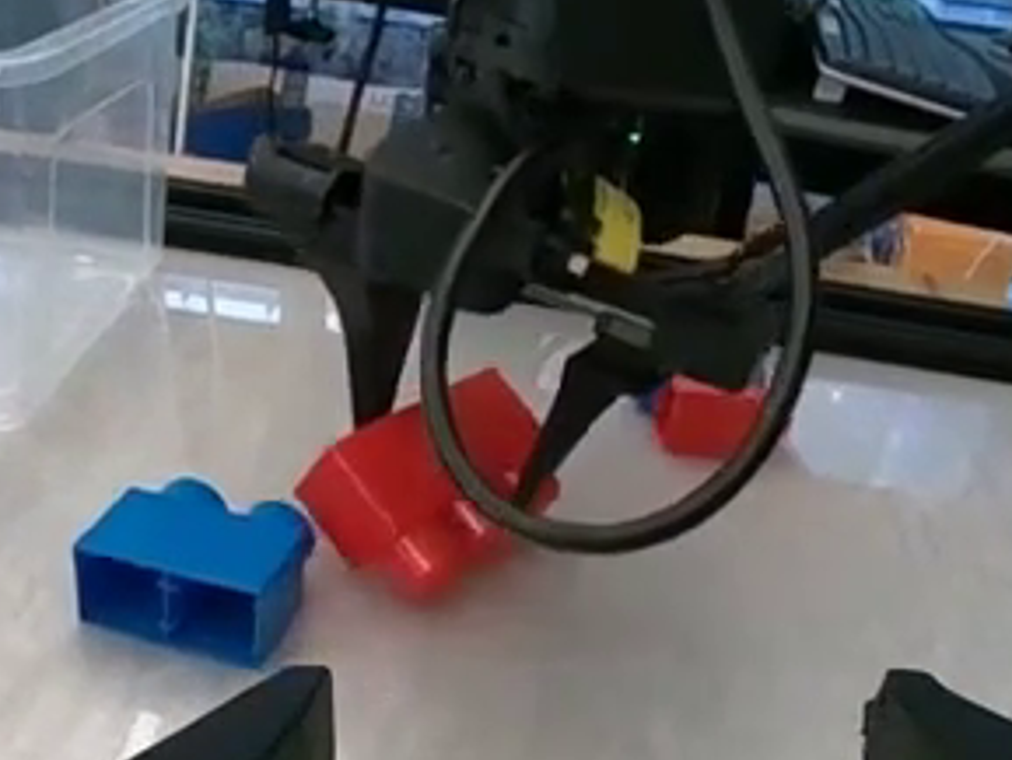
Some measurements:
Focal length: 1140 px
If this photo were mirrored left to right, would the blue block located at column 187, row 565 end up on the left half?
no

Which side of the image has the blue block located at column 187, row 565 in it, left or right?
left

